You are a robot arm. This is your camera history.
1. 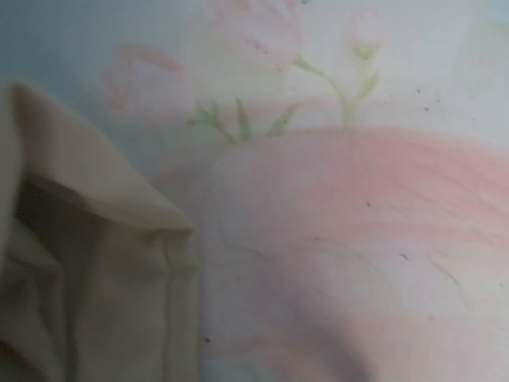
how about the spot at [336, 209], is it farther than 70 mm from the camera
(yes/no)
yes
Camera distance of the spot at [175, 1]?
about 112 mm
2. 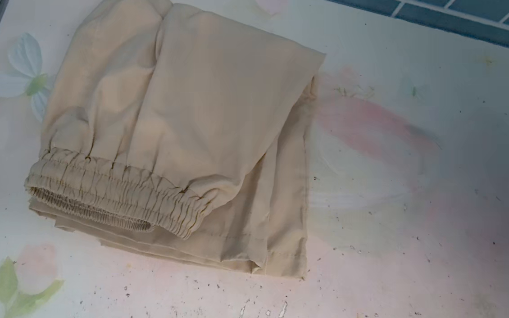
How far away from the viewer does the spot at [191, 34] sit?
about 357 mm
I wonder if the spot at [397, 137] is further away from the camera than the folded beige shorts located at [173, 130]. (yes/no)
yes
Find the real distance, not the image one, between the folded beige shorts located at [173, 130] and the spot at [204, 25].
about 123 mm
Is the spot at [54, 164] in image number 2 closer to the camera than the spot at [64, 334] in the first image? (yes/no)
no
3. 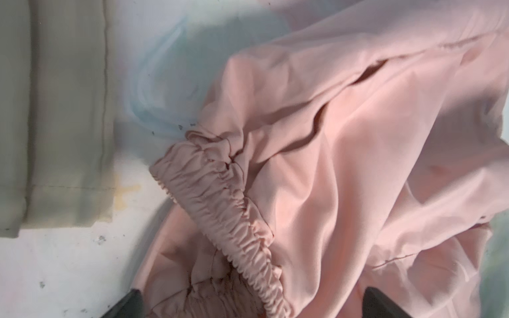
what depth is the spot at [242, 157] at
about 137 mm
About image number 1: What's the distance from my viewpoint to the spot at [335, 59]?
about 105 mm
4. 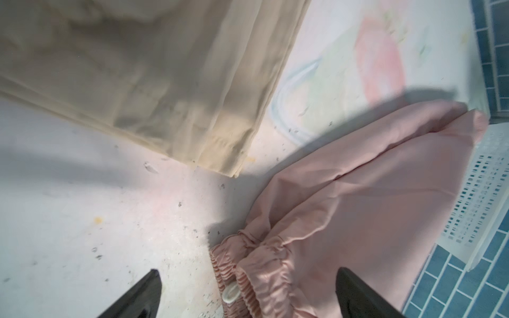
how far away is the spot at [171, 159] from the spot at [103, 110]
about 46 mm
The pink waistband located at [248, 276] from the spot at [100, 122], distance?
about 134 mm
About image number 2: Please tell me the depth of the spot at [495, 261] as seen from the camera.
about 401 mm
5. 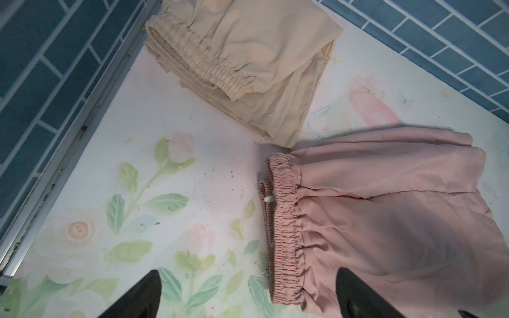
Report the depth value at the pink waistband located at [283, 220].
about 247 mm
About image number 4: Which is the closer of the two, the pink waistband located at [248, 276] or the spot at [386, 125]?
the pink waistband located at [248, 276]
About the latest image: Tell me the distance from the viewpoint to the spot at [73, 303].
about 209 mm
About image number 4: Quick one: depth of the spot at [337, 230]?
about 172 mm
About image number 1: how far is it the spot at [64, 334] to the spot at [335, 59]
about 103 mm
